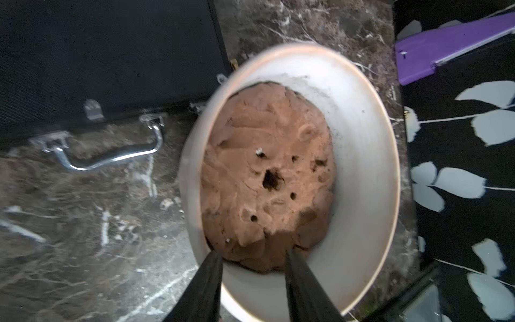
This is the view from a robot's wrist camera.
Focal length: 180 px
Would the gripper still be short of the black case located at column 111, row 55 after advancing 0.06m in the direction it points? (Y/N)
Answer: Y
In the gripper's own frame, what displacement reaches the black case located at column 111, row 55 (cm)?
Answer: left 13.8cm, up 9.0cm and forward 13.6cm
